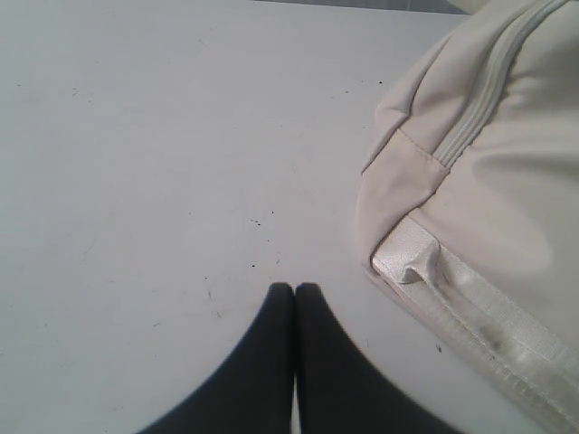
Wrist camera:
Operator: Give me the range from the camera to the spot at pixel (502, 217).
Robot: about 23.3 cm
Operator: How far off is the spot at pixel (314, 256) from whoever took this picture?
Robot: about 29.3 cm
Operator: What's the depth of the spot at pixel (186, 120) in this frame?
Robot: about 40.3 cm
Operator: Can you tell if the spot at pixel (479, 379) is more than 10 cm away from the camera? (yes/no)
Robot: yes
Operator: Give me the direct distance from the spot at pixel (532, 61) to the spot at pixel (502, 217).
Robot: about 7.8 cm
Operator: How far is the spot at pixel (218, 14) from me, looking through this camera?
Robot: about 60.3 cm
